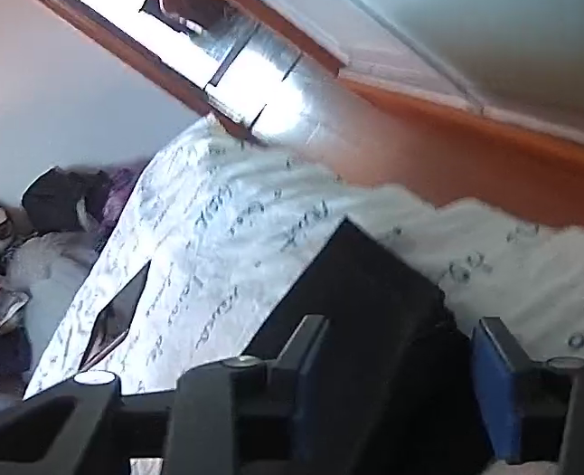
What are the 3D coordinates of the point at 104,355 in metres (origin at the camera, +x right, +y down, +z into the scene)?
(-0.168, 0.105, 0.577)

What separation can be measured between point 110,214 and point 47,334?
522 millimetres

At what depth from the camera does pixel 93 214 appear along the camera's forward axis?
255.3 centimetres

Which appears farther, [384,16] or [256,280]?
[384,16]

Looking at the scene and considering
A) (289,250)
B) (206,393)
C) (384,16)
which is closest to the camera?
(206,393)

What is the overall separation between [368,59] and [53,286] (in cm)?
151.0

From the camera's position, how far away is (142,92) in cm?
276.1

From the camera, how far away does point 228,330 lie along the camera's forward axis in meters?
0.33

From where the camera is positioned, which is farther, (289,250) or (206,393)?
(289,250)

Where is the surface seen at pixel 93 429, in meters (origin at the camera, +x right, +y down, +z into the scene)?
(-0.025, 0.024, 0.080)

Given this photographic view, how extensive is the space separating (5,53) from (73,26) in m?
0.31

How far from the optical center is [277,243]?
0.35m

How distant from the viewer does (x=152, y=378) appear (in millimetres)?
410

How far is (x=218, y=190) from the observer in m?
0.48

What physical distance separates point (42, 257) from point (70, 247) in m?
0.12

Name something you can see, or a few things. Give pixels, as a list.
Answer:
- pants [383, 320]

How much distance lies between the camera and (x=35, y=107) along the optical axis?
8.707 feet

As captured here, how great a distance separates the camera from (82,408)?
0.09 m
